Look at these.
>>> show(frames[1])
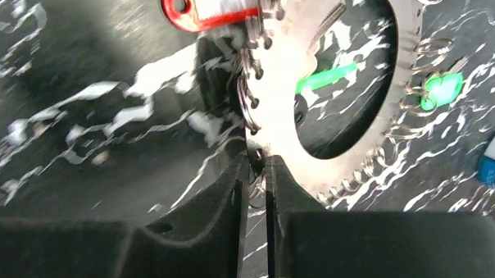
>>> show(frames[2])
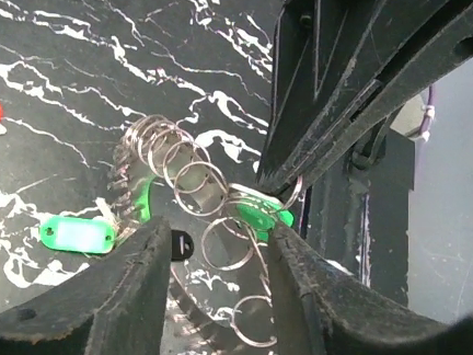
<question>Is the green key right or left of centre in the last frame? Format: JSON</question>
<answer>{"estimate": "left"}</answer>
